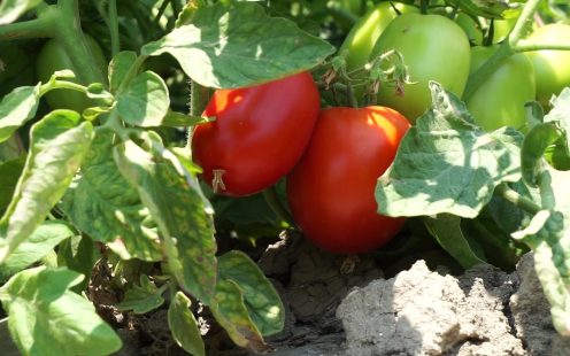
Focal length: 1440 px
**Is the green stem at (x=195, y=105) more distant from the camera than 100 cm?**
No

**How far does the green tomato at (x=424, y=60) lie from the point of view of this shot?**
77.1 cm

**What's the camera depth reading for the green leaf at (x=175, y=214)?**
62.1 cm

